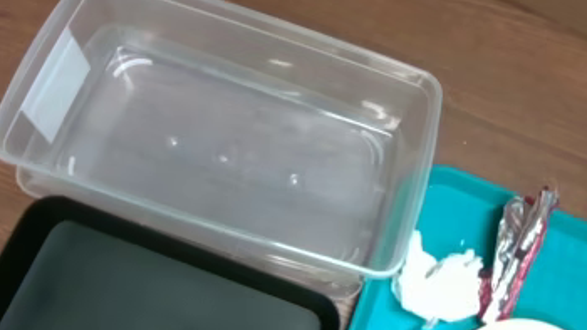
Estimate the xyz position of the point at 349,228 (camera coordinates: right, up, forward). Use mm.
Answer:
(53, -60, 504)

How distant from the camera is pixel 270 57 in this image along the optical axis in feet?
1.64

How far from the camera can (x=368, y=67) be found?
1.533 ft

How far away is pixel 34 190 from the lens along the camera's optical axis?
0.48 m

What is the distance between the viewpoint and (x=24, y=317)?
0.45m

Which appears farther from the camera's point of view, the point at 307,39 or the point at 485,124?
the point at 485,124

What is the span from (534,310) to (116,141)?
420 mm

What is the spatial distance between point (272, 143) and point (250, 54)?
3.33 inches

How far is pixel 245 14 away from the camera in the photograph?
1.513ft

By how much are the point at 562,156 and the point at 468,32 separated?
0.568 feet

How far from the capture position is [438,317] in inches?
18.23

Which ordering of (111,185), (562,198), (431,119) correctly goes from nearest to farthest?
1. (431,119)
2. (111,185)
3. (562,198)

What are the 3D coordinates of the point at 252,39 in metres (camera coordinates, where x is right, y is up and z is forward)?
(-0.034, 0.109, 0.485)

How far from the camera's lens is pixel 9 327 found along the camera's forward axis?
1.459 feet

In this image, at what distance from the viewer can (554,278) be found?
505 mm

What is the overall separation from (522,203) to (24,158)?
1.362 ft

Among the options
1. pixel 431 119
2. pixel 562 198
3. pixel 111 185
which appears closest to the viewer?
pixel 431 119

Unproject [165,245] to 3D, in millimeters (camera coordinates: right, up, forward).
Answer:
(-108, -69, 468)

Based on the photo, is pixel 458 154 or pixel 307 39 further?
pixel 458 154

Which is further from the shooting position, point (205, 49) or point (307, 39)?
point (205, 49)

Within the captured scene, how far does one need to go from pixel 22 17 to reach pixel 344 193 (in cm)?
35.8

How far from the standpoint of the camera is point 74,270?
18.34 inches

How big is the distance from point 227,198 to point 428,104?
19.8 centimetres
